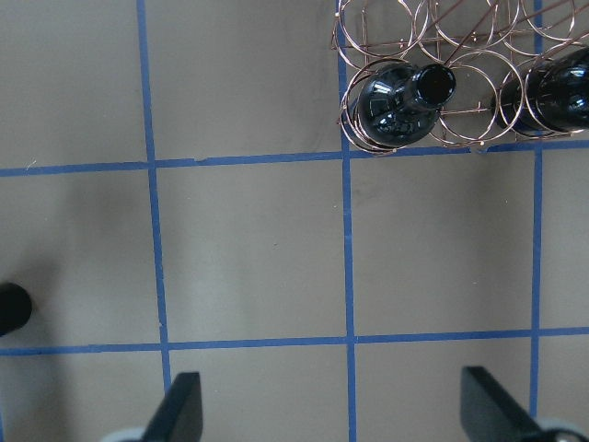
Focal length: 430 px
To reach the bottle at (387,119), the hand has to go right.
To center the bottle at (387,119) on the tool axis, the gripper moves 0.063m right and 0.125m up.
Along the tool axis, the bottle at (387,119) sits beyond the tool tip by 0.207m.
